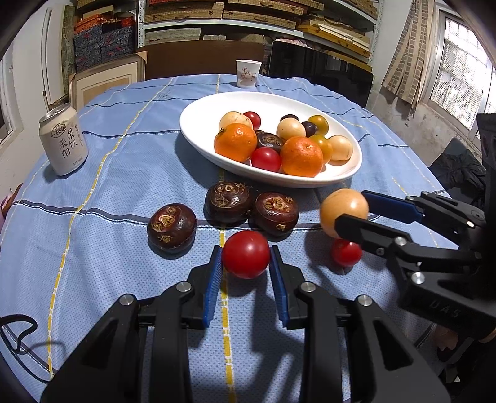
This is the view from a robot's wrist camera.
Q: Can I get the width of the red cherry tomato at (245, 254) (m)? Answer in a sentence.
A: The span of the red cherry tomato at (245, 254) from edge to edge is 0.029 m.
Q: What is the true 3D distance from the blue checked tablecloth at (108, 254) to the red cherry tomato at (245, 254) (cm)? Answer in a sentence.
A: In the real scene, the blue checked tablecloth at (108, 254) and the red cherry tomato at (245, 254) are separated by 11.4 cm, point to point.
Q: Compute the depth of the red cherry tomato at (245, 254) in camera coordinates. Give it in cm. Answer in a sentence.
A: From the lens, the red cherry tomato at (245, 254) is about 10.6 cm away.
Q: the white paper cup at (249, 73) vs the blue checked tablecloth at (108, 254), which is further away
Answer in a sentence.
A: Of the white paper cup at (249, 73) and the blue checked tablecloth at (108, 254), the camera is farther from the white paper cup.
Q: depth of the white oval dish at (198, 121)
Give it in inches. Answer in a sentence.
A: Relative to the camera, the white oval dish at (198, 121) sits at a depth of 9.7 in.
